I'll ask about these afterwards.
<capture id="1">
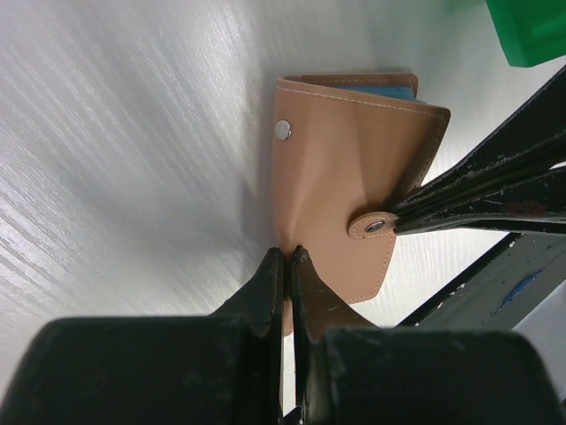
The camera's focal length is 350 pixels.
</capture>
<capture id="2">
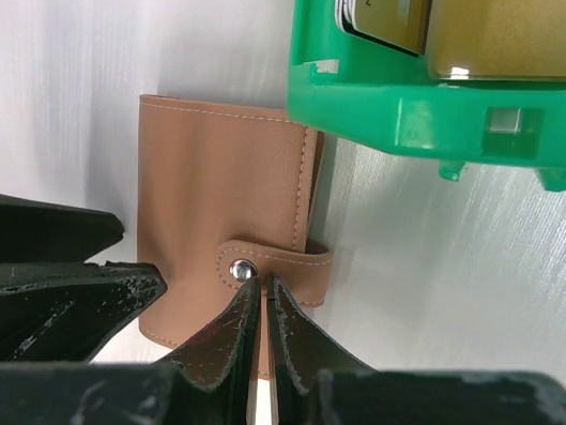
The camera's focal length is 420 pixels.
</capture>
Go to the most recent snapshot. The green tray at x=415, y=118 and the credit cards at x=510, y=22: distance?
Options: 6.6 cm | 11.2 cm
6.6 cm
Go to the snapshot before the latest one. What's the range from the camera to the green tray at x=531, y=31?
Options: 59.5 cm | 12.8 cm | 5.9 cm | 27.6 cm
12.8 cm
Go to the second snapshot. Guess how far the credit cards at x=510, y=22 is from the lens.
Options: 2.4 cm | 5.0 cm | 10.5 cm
10.5 cm
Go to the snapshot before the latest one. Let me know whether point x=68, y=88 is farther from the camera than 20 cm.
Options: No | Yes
No
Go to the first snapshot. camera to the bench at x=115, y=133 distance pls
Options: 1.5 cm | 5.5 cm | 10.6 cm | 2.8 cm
10.6 cm
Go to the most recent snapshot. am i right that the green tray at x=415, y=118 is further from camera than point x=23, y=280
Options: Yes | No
No
